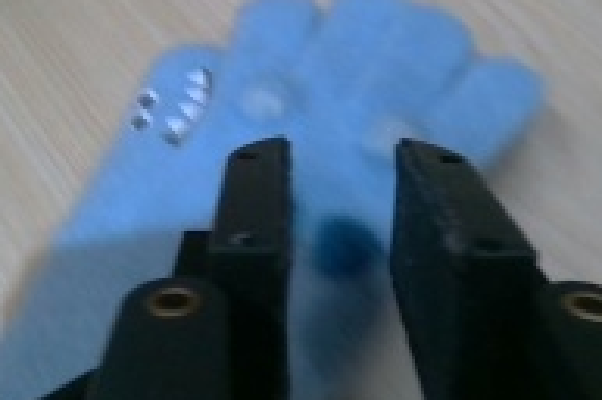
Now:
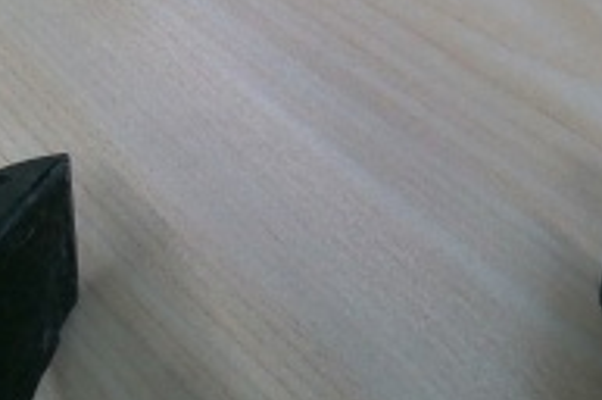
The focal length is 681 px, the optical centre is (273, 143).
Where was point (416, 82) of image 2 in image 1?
hidden
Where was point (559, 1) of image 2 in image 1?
out of view
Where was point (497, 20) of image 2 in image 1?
out of view
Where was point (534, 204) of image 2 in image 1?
out of view
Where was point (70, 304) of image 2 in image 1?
on the gripper
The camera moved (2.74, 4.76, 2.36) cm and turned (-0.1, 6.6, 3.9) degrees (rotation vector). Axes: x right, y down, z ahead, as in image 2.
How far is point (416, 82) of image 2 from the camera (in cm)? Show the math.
Same point in image 1: hidden, so can't triangulate
Depth by eye ~ 12.2 cm
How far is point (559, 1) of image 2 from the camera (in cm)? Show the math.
Same point in image 1: out of view, so can't triangulate
Depth by eye ~ 13.1 cm
